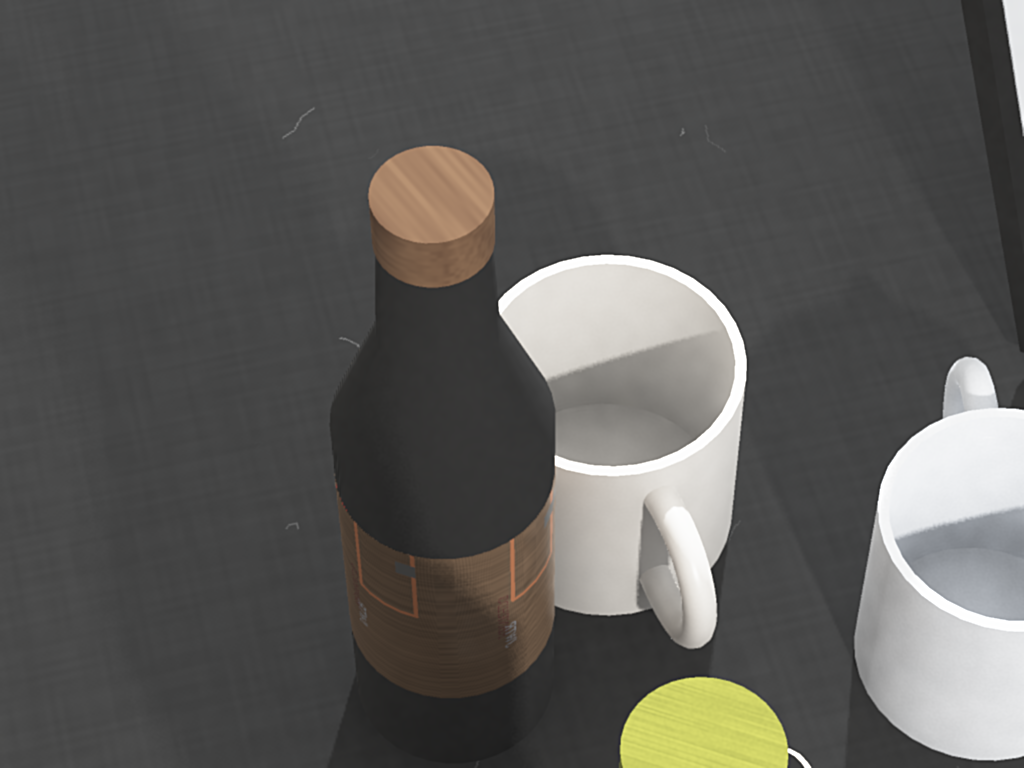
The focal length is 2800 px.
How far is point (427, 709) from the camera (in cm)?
81.2
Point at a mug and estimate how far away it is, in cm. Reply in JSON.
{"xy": [629, 405], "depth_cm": 90.7}
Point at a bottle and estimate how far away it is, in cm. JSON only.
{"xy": [445, 478], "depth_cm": 71.9}
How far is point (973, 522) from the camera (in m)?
0.863
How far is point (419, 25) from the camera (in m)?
1.011
